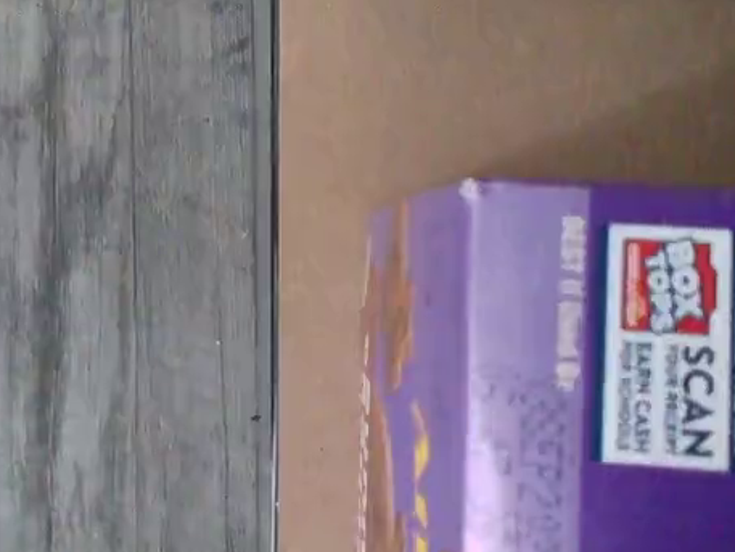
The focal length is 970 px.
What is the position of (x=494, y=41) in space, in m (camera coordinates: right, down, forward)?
(0.039, -0.073, 0.303)

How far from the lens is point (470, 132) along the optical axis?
0.305 m

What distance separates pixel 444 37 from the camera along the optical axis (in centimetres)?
30.2

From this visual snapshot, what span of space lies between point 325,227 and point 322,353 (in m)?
0.040

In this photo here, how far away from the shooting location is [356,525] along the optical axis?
31.1cm

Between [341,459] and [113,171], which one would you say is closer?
[341,459]

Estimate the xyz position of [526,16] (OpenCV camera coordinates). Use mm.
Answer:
(49, -80, 302)

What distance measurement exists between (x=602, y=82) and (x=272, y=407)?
0.146 m

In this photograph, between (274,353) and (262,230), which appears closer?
(274,353)

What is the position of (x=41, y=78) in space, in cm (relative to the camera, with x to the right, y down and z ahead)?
(-12.5, -7.6, 36.9)

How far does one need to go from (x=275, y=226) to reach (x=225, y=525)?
0.450ft

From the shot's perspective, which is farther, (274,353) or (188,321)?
(188,321)

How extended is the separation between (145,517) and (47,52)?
0.184 metres

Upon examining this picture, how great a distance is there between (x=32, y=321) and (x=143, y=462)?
2.77 inches

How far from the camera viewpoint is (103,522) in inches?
14.92

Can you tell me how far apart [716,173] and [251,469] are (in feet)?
0.659

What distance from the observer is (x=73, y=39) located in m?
0.368

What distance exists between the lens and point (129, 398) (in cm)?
37.7

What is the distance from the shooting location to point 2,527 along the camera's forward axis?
37.8 centimetres

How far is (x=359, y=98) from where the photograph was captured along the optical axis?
0.304 m

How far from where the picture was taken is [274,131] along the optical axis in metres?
0.310
